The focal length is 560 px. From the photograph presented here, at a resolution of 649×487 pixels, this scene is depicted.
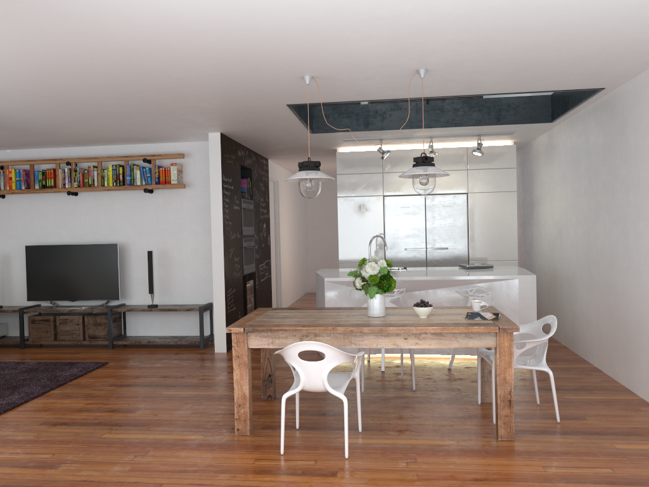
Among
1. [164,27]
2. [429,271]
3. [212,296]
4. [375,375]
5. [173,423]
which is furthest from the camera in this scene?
[212,296]

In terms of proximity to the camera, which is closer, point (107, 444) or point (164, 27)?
point (164, 27)

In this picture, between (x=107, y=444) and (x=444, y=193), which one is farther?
(x=444, y=193)

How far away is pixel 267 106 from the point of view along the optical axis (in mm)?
5095

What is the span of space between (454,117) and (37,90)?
13.8 feet

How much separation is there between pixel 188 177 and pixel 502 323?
459 centimetres

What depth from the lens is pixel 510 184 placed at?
7.47m

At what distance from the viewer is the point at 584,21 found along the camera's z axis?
316 centimetres

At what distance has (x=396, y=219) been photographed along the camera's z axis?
25.2 ft

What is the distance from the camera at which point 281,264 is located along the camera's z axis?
9.68 meters

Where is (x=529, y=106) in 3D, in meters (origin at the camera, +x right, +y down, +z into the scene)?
(2.28, -1.52, 6.24)

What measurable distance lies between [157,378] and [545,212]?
195 inches

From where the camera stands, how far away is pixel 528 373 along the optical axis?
5.21 m

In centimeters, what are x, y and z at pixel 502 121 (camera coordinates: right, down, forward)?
(199, -136, 628)

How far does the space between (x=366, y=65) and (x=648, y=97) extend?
2136 mm

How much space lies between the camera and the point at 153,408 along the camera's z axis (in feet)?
14.5

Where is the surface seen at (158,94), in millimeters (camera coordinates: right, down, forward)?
(-1352, -1212, 4584)

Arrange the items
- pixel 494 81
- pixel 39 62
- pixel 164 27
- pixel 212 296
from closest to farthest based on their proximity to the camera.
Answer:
1. pixel 164 27
2. pixel 39 62
3. pixel 494 81
4. pixel 212 296

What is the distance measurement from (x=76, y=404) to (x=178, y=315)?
2518 millimetres

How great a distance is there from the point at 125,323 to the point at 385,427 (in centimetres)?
440

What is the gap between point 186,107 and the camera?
16.6ft

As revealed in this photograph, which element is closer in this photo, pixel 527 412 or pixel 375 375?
pixel 527 412

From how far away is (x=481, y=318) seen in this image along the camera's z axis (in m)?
3.84
